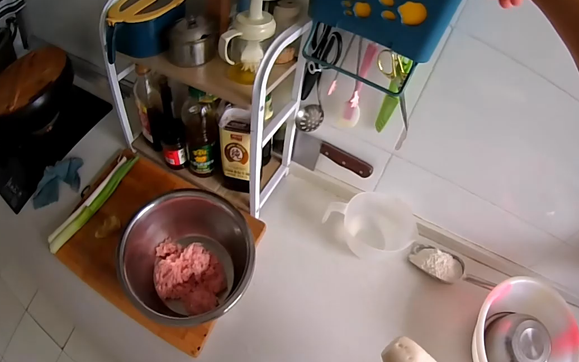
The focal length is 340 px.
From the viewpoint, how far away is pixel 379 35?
414mm

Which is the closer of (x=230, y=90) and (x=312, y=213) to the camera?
(x=230, y=90)

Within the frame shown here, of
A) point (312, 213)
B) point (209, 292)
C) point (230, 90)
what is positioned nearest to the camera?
point (230, 90)

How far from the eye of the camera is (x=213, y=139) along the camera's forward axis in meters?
0.692

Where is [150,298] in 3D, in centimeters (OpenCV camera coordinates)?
(-27.4, 21.3, 59.0)

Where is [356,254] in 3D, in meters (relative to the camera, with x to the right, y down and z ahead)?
(0.139, 0.154, 0.702)

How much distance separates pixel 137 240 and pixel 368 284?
0.474m

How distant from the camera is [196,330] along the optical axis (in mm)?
580

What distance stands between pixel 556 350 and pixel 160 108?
1.074m

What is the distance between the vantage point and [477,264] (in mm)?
731

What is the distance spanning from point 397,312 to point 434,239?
20.7 centimetres

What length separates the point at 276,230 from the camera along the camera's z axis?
2.434ft

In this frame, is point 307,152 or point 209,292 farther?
point 307,152

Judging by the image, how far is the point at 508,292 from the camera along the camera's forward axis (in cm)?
59.7

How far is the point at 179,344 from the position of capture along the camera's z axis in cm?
56.3

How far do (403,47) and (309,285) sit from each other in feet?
1.583

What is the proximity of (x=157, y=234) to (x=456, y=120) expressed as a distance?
0.639m

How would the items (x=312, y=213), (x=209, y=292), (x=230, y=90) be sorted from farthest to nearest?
(x=312, y=213) → (x=209, y=292) → (x=230, y=90)

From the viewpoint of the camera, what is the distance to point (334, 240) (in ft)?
2.396

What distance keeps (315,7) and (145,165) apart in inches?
21.48

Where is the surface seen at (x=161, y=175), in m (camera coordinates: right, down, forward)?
(-0.306, -0.015, 0.776)

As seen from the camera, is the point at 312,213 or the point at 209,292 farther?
the point at 312,213

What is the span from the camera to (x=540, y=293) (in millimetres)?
617
